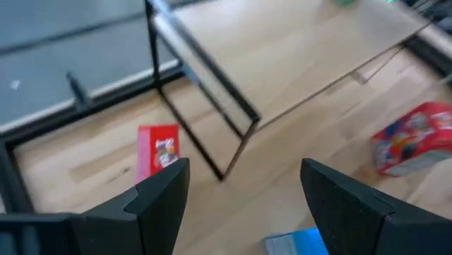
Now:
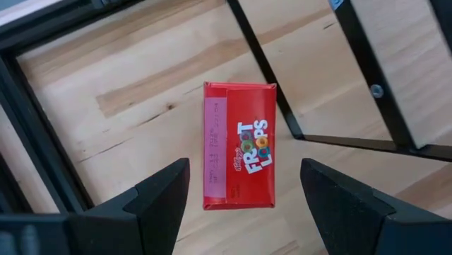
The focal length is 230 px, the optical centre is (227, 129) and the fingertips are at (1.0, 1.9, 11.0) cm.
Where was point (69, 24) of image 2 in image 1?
[58, 124]
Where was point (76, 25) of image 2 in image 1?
[62, 125]
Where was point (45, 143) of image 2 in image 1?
[21, 205]
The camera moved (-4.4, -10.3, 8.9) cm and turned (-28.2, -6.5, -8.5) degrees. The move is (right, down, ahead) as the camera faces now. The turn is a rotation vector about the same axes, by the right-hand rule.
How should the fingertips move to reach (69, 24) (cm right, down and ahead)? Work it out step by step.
Same point in image 1: (58, 124)
Lens distortion: small
With the camera's turn undone = (58, 124) rotated by (28.2, 6.5, 8.5) degrees = (83, -22)
Disparity in y = -22 - 24 = -46 px
Pixels from centre = -22 - 129 = -151 px
Depth = (focal length × move down - pixels from centre × move ahead) / disparity = (230 × (-10.3) - (-151) × 8.9) / (-46) = (-2369 - (-1343.9)) / (-46) = -1025.1 / (-46) = 22.3 cm
Right of the camera ≈ -15.5 cm
Down from the camera ≈ -10.4 cm
Offset = (right, down, depth) - fingertips = (-15.5, -10.4, 22.3) - (1.0, 1.9, 11.0) = (-16.5, -12.3, 11.3) cm
Between the fingers? no
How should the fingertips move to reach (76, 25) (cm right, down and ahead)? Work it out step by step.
Same point in image 1: (62, 125)
Lens distortion: small
With the camera's turn undone = (62, 125) rotated by (28.2, 6.5, 8.5) degrees = (87, -21)
Disparity in y = -21 - 25 = -46 px
Pixels from centre = -21 - 129 = -150 px
Depth = (focal length × move down - pixels from centre × move ahead) / disparity = (230 × (-10.3) - (-150) × 8.9) / (-46) = (-2369 - (-1335)) / (-46) = -1034 / (-46) = 22.5 cm
Right of the camera ≈ -15.0 cm
Down from the camera ≈ -10.2 cm
Offset = (right, down, depth) - fingertips = (-15.0, -10.2, 22.5) - (1.0, 1.9, 11.0) = (-16.0, -12.1, 11.5) cm
Between the fingers? no
